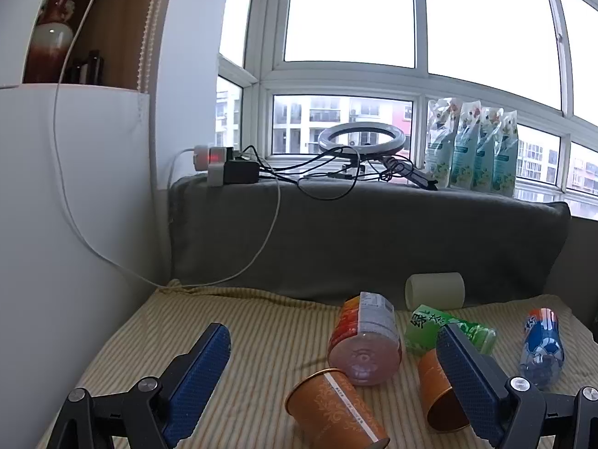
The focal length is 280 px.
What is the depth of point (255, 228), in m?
0.481
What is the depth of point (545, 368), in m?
0.249
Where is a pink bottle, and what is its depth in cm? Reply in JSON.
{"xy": [365, 342], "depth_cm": 28.1}
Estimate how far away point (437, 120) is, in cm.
61.3
